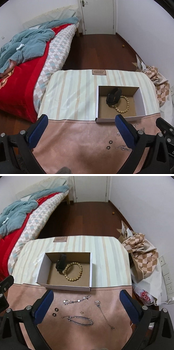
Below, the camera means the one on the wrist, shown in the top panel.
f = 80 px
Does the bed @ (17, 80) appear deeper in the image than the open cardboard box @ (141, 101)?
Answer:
Yes.
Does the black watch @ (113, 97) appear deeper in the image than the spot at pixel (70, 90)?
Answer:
No.
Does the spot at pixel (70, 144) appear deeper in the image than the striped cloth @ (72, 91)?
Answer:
No.
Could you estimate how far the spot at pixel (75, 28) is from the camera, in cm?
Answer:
In camera coordinates, the spot at pixel (75, 28) has a depth of 112.4 centimeters.
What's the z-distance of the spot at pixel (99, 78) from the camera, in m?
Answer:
The spot at pixel (99, 78) is at a depth of 0.409 meters.
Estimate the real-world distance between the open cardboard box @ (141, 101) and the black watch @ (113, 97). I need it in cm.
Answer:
From the open cardboard box @ (141, 101) to the black watch @ (113, 97) it is 11.4 centimeters.
